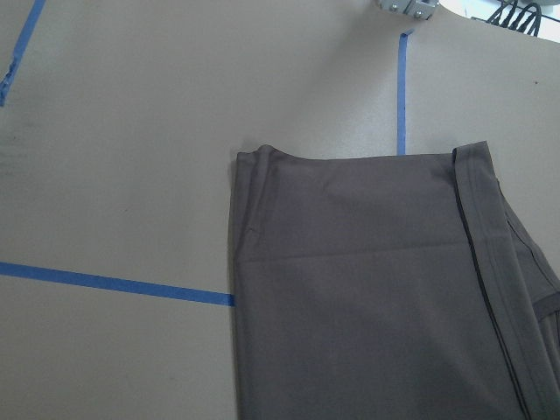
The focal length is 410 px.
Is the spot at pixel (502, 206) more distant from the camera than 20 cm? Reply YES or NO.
YES
